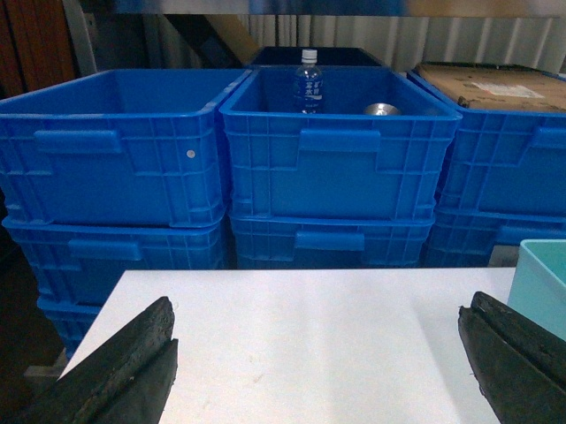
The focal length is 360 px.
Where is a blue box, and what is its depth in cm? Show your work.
Position in the image: (337, 163)
Opposite edges: (230, 143), (448, 143)
Span in the image = 448 - 230 = 218 px
Real span ≈ 29.1 cm
Distance from the camera = focal length * real span / span in the image = 360 * 29.1 / 218 = 48.1 cm
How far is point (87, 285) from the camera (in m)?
0.563
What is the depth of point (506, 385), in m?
0.086
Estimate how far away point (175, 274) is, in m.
0.506
